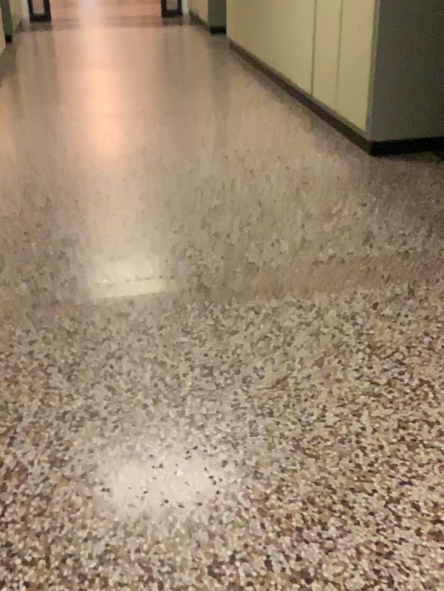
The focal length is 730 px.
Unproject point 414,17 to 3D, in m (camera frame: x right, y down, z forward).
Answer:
(1.14, -1.65, 4.31)

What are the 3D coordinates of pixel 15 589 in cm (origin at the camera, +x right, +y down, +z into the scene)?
(-47, 68, 167)

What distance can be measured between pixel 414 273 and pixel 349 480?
1.37 meters

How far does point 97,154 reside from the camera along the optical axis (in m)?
4.75

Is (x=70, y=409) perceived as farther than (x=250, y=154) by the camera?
No

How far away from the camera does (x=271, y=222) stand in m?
3.68

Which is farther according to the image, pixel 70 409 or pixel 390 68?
pixel 390 68

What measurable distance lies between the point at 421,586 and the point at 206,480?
0.61 m

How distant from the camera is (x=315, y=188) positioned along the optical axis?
13.6ft

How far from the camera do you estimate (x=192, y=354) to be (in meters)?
2.58

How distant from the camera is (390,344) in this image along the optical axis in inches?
103

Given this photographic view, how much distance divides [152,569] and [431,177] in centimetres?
323

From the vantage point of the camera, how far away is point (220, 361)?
254cm

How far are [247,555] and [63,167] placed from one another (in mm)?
3289

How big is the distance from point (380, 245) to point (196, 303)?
1000 mm

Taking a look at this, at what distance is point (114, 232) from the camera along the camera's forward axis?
3602 millimetres

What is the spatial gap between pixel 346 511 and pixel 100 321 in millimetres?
1292

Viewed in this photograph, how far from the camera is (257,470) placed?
6.68 feet

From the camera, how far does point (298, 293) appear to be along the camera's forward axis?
298 cm

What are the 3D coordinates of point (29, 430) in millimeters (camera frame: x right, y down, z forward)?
(-583, 407, 2202)
